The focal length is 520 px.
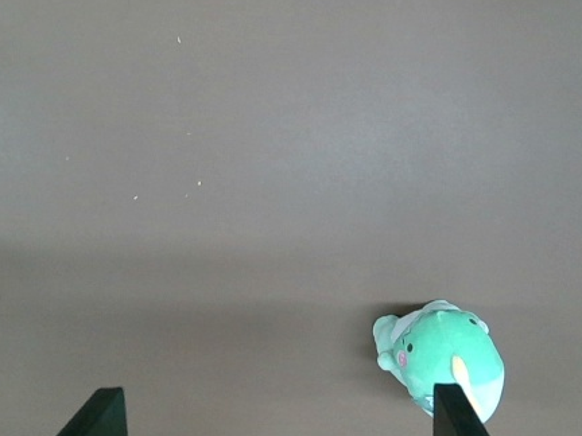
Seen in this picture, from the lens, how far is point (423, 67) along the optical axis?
637mm

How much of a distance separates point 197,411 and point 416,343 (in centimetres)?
32.1

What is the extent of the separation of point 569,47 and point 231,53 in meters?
0.42

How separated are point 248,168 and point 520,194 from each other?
13.54 inches

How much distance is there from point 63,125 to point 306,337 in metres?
0.40

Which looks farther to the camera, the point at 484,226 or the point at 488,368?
the point at 484,226

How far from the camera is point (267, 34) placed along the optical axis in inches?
25.20

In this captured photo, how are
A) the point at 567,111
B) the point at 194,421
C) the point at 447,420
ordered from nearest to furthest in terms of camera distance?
the point at 447,420 < the point at 567,111 < the point at 194,421

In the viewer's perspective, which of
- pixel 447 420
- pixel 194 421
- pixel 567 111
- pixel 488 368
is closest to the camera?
pixel 447 420

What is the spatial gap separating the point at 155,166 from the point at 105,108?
0.310ft

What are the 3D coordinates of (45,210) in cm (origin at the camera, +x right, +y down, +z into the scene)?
(-30.8, -1.0, 66.6)

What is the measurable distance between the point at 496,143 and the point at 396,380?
32.6 cm

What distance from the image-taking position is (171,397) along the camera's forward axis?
2.220 feet

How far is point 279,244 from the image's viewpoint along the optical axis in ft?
2.16

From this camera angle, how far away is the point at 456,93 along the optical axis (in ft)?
2.09

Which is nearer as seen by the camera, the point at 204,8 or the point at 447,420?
the point at 447,420

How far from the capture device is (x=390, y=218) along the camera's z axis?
651 millimetres

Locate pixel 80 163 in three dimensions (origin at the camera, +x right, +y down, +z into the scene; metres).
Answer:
(-0.263, -0.068, 0.660)

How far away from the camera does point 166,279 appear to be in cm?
66.7

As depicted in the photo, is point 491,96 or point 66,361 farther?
point 66,361

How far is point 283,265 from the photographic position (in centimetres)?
66.0

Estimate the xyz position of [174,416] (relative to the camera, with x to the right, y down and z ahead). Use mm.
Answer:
(-149, 254, 678)

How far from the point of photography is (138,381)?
2.221 feet
